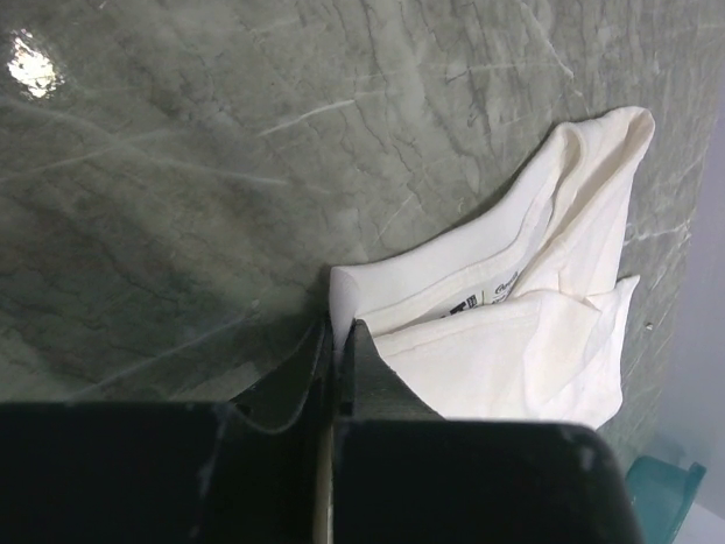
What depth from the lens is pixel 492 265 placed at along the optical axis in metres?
0.201

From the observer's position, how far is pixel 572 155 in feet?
0.723

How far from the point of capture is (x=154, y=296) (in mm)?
111

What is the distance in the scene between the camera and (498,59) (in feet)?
0.547

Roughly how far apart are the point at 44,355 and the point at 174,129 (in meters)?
0.057

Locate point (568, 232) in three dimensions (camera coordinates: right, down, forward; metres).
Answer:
(0.108, -0.021, 0.238)

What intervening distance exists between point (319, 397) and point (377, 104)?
0.092m

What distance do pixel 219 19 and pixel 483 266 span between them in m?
0.139

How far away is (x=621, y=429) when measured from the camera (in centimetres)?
57.3

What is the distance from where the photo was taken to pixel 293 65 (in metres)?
0.115

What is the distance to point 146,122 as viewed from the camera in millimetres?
97

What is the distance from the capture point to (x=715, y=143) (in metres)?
0.391

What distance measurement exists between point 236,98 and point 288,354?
0.079 m

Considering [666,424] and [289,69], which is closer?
[289,69]

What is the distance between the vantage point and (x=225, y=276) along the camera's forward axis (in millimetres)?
122

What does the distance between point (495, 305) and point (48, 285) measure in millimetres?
176

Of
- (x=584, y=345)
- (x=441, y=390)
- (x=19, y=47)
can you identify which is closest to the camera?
(x=19, y=47)

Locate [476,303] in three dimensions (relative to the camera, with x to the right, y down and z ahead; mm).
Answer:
(51, 14, 205)

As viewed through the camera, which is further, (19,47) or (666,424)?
(666,424)

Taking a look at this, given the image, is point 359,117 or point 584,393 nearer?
point 359,117

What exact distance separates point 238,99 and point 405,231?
7.6 centimetres

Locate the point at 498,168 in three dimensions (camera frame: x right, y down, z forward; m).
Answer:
(0.057, -0.043, 0.190)

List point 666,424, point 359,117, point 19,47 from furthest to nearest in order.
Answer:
point 666,424 → point 359,117 → point 19,47
